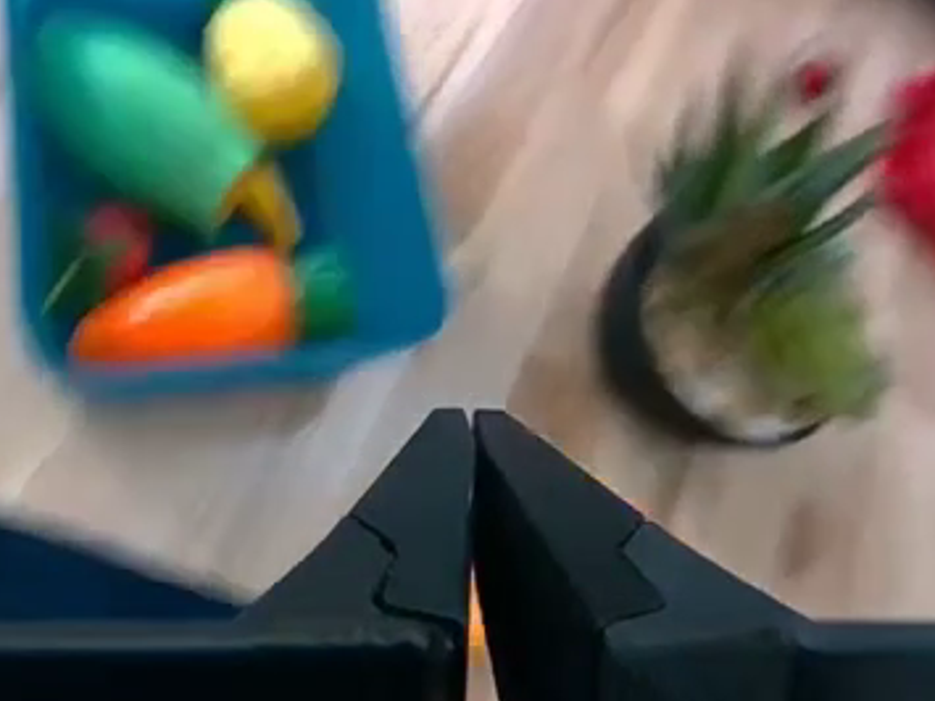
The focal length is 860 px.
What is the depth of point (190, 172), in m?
0.28
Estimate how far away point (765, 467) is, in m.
0.38
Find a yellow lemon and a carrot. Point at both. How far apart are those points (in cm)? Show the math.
Yellow lemon: pixel (269, 43), depth ≈ 30.1 cm
Carrot: pixel (227, 301), depth ≈ 27.2 cm
Offset in the image plane ≈ 9.2 cm
Depth offset = 30.1 - 27.2 = 2.9 cm
Straight-line distance = √(offset in the image plane² + depth offset²) = √(9.2² + 2.9²) = 9.6 cm
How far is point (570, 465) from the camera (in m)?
0.09
